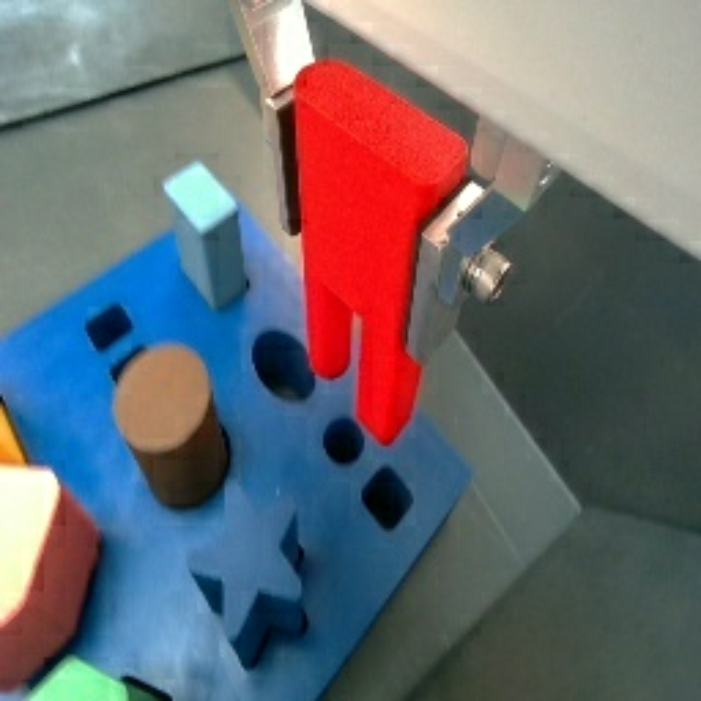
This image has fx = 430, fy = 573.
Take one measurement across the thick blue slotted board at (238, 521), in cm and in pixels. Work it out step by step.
Actual span: about 22.6 cm
Edge pixels: (54, 310), (349, 649)
Apparent span = sqrt((349 - 54)^2 + (649 - 310)^2) = 449 px
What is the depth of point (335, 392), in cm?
24.9
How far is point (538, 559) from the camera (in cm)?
26.1
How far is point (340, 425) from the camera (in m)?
0.25
